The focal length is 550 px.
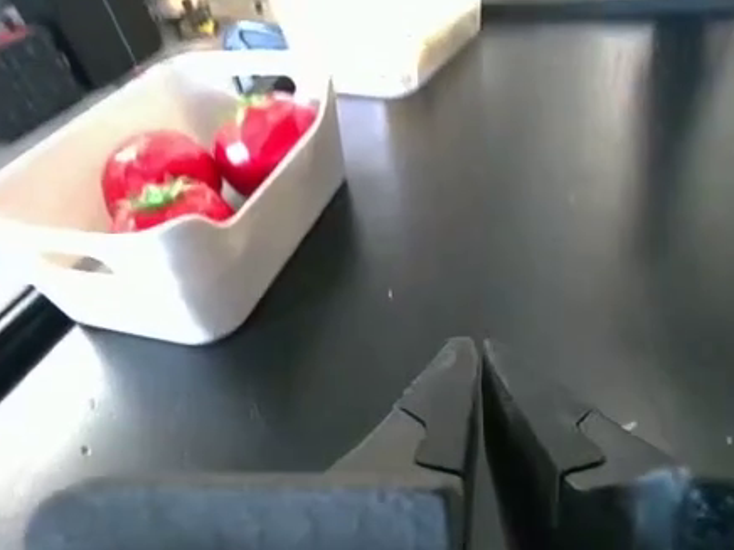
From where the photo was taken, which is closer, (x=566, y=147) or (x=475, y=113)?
(x=566, y=147)

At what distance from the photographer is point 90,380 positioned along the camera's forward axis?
0.993 ft

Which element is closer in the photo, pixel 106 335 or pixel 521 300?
pixel 521 300

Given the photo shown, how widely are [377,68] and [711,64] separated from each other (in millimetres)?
280

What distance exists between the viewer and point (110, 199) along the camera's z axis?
346 mm

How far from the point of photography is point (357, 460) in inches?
2.40

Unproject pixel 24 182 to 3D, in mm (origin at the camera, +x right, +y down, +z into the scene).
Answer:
(-189, -52, 326)

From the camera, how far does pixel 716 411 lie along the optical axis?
0.21 metres

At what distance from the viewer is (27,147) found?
9.003 ft

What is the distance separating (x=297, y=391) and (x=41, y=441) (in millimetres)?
124

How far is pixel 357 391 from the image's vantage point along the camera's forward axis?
25.8cm

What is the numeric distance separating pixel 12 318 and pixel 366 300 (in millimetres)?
205

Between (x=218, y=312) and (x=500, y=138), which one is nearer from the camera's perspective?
(x=218, y=312)

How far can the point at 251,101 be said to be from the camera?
1.176 ft

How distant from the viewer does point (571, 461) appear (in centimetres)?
5.8

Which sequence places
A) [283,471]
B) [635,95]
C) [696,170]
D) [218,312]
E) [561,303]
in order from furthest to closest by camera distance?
[635,95], [696,170], [218,312], [561,303], [283,471]

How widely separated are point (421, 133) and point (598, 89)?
0.492 feet

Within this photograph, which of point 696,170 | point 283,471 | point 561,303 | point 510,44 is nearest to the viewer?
point 283,471

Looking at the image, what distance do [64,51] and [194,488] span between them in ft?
11.58

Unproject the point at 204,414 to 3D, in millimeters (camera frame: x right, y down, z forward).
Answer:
(-76, 66, 269)

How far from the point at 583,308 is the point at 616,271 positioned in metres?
0.03

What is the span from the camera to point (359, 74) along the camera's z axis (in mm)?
483

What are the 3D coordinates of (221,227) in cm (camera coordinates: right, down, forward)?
(-6.9, -2.3, 27.2)
